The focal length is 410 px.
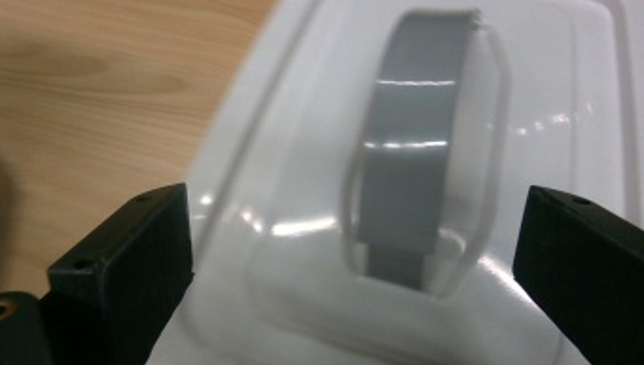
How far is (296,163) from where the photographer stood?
16.7 cm

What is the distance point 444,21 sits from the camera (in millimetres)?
136

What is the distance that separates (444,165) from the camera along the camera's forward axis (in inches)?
4.64

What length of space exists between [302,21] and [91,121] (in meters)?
0.112

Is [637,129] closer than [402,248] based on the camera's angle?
No

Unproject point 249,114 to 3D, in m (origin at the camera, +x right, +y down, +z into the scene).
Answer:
(-0.032, -0.030, 0.181)

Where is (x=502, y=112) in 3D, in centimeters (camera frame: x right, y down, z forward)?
(7.5, -2.9, 17.2)

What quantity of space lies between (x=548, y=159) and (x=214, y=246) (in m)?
0.131

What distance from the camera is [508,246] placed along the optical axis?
0.472 feet

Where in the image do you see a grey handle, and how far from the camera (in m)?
[417, 165], 0.120 m

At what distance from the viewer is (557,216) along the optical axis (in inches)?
3.07

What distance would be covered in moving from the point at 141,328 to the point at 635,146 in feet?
0.591

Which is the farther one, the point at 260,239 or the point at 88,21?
the point at 88,21

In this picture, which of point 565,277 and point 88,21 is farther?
point 88,21

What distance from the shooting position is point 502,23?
0.198 metres

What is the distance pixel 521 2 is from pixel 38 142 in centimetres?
23.8

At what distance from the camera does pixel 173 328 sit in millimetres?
137

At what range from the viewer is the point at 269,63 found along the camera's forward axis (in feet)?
0.643
